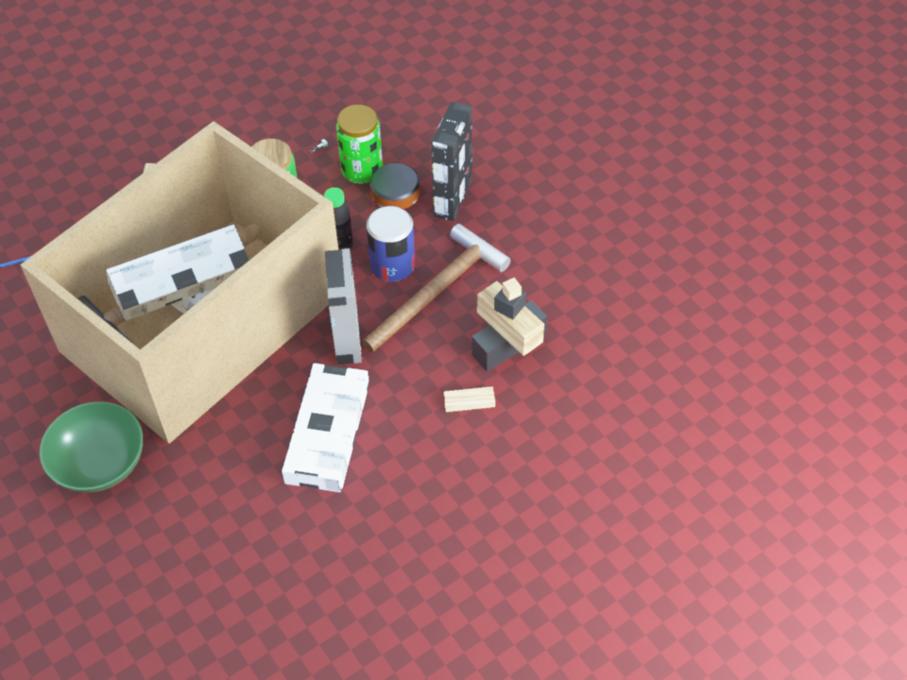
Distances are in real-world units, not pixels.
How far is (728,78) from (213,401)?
1.127 metres

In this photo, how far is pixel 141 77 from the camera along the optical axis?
243.1cm

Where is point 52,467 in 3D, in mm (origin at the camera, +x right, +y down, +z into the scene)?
(-588, 186, 1920)

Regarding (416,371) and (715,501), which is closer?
(715,501)

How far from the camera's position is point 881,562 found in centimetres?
185.3

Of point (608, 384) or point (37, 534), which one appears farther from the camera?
point (608, 384)

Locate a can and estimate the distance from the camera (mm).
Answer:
[390,244], 2066 mm

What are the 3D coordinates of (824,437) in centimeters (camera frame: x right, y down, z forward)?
(55.8, 14.7, 197.2)

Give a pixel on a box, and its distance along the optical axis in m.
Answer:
(326, 428), 1.944 m

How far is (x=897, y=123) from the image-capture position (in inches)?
92.47

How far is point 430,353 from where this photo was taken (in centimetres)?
206.7

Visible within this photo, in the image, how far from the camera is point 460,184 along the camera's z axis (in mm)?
2198

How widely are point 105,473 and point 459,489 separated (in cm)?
52.6

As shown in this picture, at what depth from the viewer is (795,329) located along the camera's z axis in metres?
2.088

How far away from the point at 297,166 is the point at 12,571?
849 millimetres

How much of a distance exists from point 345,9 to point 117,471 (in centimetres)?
106.4

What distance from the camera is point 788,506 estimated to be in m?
1.905

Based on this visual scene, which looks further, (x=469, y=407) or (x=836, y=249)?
(x=836, y=249)

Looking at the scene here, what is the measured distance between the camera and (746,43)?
2471 mm
